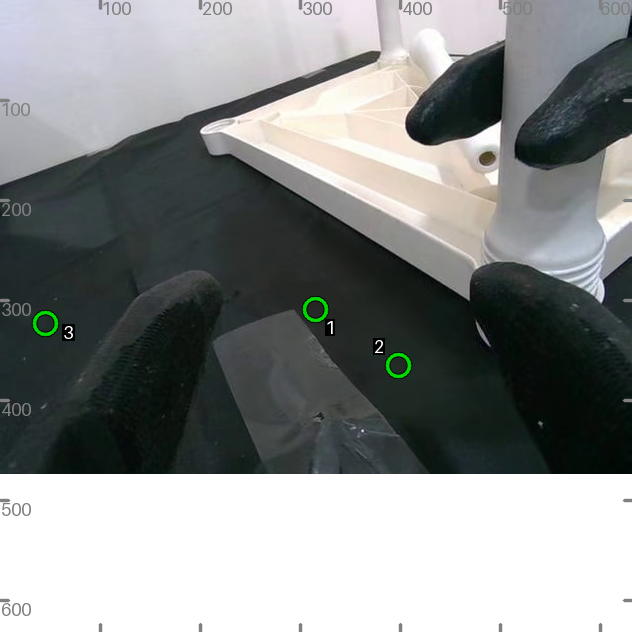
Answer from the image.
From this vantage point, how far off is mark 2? 20.6 cm.
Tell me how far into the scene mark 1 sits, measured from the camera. 25.3 cm.
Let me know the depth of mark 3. 30.4 cm.
